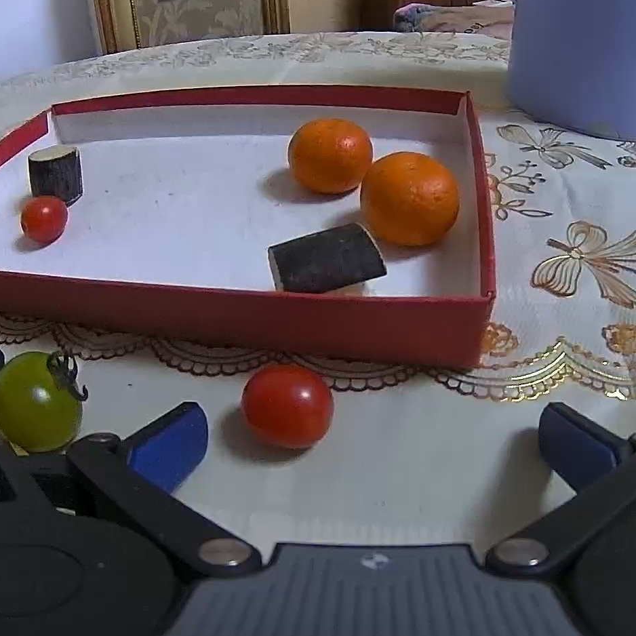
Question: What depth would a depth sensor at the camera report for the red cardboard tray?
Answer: That's 267 mm.

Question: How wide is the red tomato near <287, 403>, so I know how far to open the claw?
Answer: Roughly 27 mm.

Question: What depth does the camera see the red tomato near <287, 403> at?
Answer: Somewhere near 139 mm.

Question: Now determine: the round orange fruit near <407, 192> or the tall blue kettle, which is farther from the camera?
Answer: It's the tall blue kettle.

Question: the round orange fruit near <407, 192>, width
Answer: Something like 42 mm.

